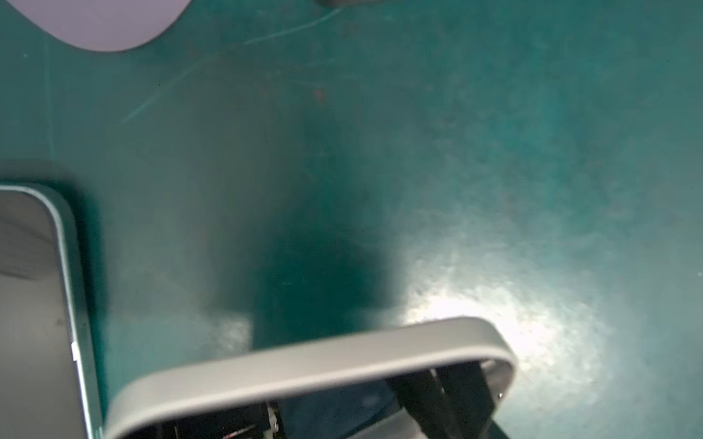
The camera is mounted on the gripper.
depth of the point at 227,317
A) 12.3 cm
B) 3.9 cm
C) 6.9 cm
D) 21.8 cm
A
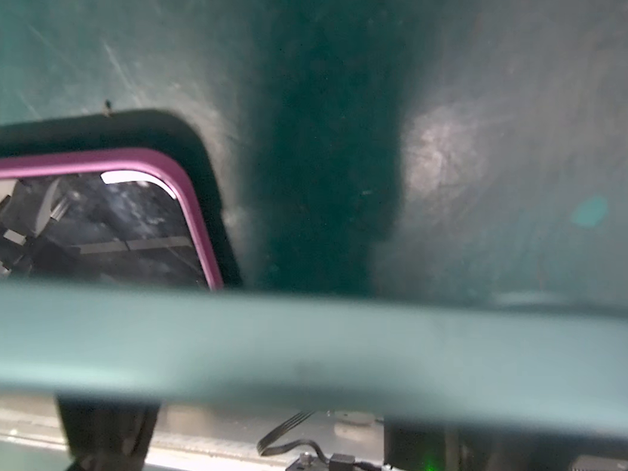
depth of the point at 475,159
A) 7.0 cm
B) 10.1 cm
B
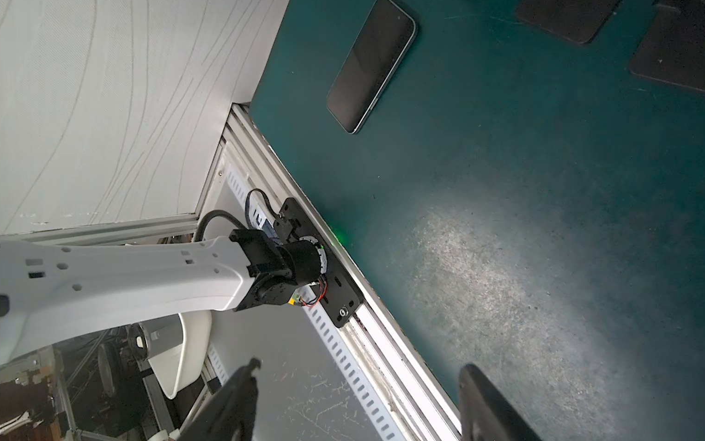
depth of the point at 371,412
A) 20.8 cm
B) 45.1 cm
B
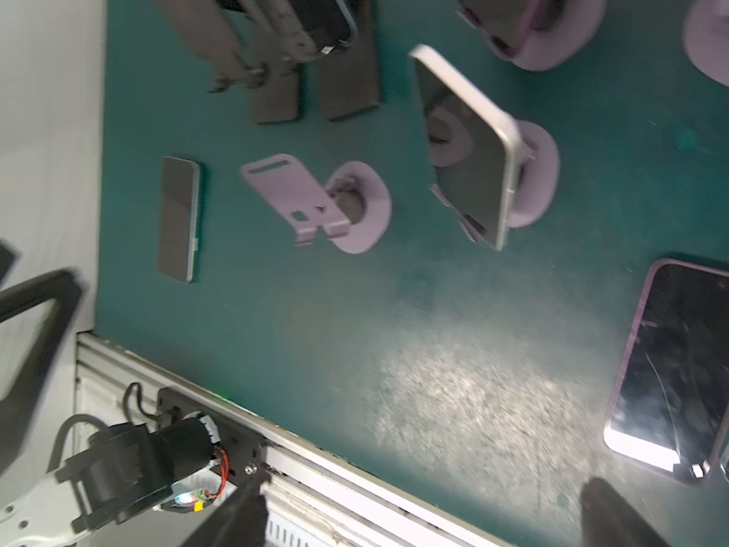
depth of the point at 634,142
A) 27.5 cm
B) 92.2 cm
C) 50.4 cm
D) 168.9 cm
A
